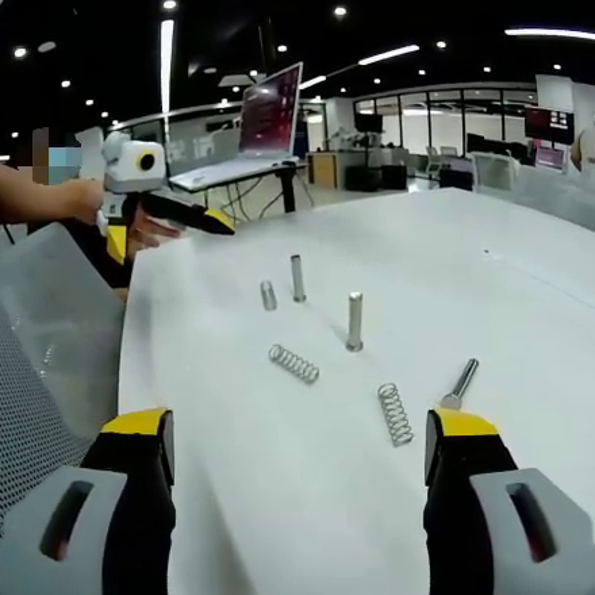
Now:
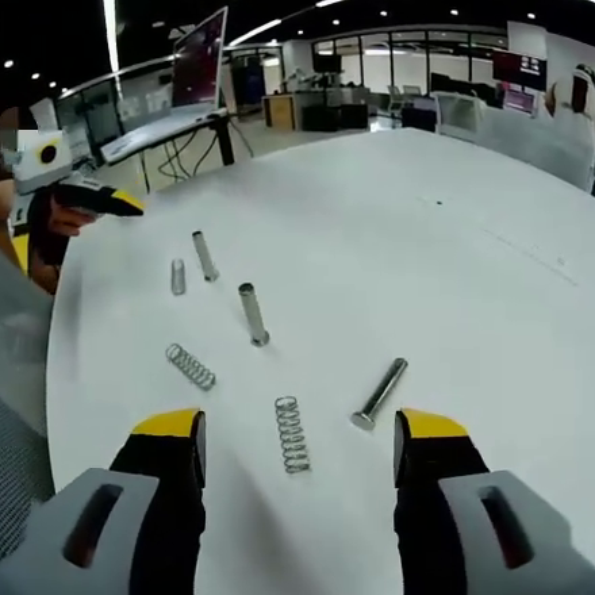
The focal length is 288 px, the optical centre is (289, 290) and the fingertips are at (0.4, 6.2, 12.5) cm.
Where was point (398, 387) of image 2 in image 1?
[473, 380]
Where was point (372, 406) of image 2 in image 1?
[459, 391]
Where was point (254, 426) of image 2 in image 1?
[358, 410]
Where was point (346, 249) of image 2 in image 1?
[415, 284]
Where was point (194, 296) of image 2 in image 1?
[284, 312]
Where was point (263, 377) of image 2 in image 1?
[360, 374]
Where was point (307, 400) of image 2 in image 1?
[403, 390]
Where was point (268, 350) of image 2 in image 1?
[362, 355]
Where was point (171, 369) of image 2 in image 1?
[272, 368]
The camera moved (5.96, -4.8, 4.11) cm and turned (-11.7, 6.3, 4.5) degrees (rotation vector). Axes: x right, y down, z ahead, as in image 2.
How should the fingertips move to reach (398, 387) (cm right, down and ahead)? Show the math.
Match in image 1: (473, 380)
Lens distortion: too large to triangulate
Estimated depth ≈ 19.0 cm
Right of the camera ≈ 7.9 cm
Down from the camera ≈ 7.1 cm
Offset = (right, down, depth) − fingertips = (7.9, 7.1, 19.0) − (0.4, 6.2, 12.5) = (7.5, 0.9, 6.5) cm
Between the fingers? no
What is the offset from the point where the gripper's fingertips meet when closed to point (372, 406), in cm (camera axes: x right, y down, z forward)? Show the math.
Match in image 1: (459, 391)
Lens distortion: too large to triangulate
Estimated depth ≈ 17.8 cm
Right of the camera ≈ 5.6 cm
Down from the camera ≈ 7.9 cm
Offset = (right, down, depth) − fingertips = (5.6, 7.9, 17.8) − (0.4, 6.2, 12.5) = (5.2, 1.7, 5.3) cm
Between the fingers? no
